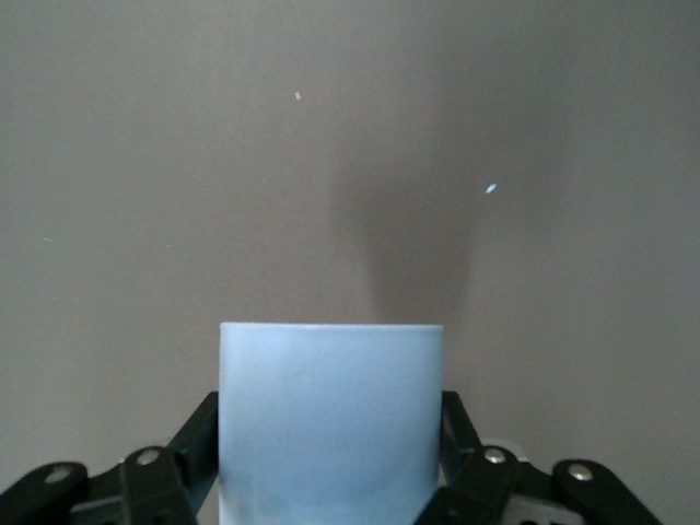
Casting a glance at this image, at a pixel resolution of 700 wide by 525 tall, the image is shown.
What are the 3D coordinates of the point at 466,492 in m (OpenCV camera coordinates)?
(0.025, 0.050, 0.092)

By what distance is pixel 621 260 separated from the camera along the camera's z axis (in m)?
0.318

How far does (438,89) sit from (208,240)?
202 mm

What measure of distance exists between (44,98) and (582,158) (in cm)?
39.8

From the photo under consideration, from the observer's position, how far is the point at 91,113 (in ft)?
1.002

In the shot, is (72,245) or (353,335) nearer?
(353,335)

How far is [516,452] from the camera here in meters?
0.318

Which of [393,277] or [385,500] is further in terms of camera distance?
[393,277]

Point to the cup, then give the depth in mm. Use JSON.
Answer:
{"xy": [329, 420], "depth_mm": 108}

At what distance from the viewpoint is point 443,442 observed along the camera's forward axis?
0.136 metres

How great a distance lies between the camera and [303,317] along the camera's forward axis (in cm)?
31.5

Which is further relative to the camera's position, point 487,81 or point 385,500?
point 487,81

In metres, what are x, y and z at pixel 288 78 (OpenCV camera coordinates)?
(-0.047, -0.136, 0.308)

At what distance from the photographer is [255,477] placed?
11.2 centimetres

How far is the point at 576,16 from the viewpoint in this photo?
31.0 centimetres

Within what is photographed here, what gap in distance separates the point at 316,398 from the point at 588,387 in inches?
11.48

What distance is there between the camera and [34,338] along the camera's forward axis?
1.020ft

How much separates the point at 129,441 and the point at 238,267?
0.511 ft
